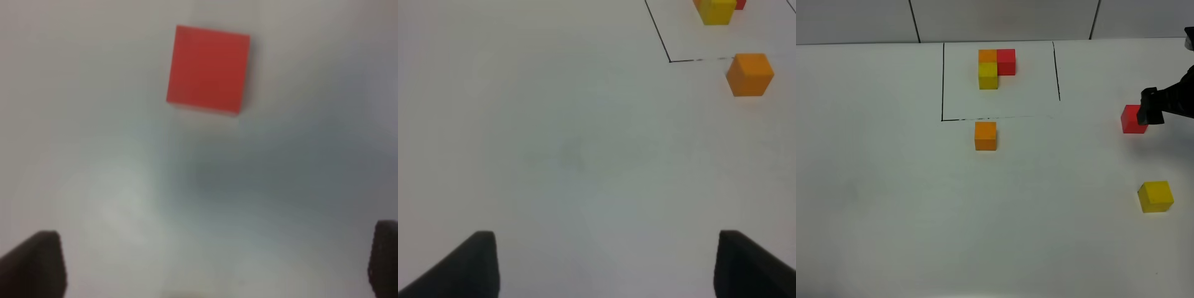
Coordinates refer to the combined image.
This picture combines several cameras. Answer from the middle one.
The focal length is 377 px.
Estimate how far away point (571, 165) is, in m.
0.430
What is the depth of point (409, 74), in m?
0.506
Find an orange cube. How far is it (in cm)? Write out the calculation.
Pixel: (750, 74)
Edges: (726, 75), (773, 75)
Size in pixels = 773 - 726 = 47 px
Real size: about 6.2 cm
Depth = focal length * real size / size in pixels = 377 * 6.2 / 47 = 49.7 cm
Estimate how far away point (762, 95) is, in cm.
50.8
